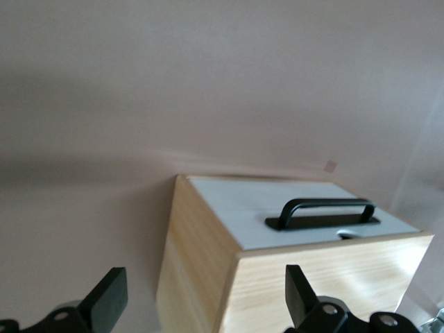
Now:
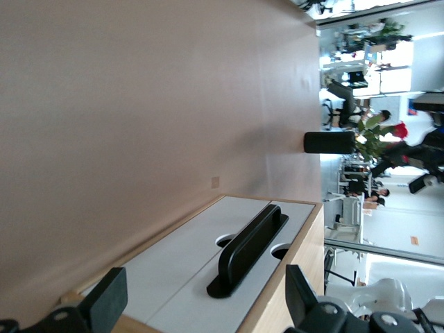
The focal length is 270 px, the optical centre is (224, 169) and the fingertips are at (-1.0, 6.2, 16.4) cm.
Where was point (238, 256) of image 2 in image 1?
[306, 217]
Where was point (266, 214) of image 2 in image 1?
[354, 204]
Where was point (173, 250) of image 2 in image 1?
[261, 190]
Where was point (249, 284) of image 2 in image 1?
[300, 234]
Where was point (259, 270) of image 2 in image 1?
[317, 234]
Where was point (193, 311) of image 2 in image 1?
[248, 223]
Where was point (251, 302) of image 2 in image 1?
[292, 242]
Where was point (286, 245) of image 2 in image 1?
[356, 235]
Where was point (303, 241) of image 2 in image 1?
[377, 243]
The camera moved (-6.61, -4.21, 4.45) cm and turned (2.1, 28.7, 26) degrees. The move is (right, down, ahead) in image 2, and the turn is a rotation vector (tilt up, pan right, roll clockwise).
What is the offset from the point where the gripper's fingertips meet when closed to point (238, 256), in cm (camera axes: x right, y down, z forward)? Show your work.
Same point in image 1: (306, 217)
Lens distortion: small
Corrected for the turn = (306, 217) rotated by (-2.1, -28.7, -26) degrees = (187, 216)
Disparity in x = 187 - 238 = -51 px
Pixels from centre = 187 - 224 = -37 px
Depth = (focal length × move right - pixels from centre × move ahead) / disparity = (270 × (-6.61) - (-37) × 4.45) / (-51) = (-1784.7 - (-164.65)) / (-51) = -1620.05 / (-51) = 31.8 cm
Right of the camera ≈ 1.6 cm
Down from the camera ≈ 10.4 cm
Offset = (right, down, depth) - fingertips = (1.6, 10.4, 31.8) - (-1.0, 6.2, 16.4) = (2.6, 4.2, 15.4) cm
Would the fingertips close on that exact spot? no
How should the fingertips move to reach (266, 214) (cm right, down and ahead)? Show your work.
Same point in image 1: (354, 204)
Lens distortion: small
Corrected for the turn = (354, 204) rotated by (-2.1, -28.7, -26) degrees = (218, 184)
Disparity in x = 218 - 266 = -48 px
Pixels from centre = 218 - 224 = -6 px
Depth = (focal length × move right - pixels from centre × move ahead) / disparity = (270 × (-6.61) - (-6) × 4.45) / (-48) = (-1784.7 - (-26.7)) / (-48) = -1758 / (-48) = 36.6 cm
Right of the camera = (x - centre x) × depth / focal length = (266 - 224) × 36.6 / 270 = 5.7 cm
Down from the camera = (y - centre y) × depth / focal length = (214 - 169) × 36.6 / 270 = 6.1 cm
Offset = (right, down, depth) - fingertips = (5.7, 6.1, 36.6) - (-1.0, 6.2, 16.4) = (6.7, -0.1, 20.2) cm
Would the fingertips close on that exact spot? no
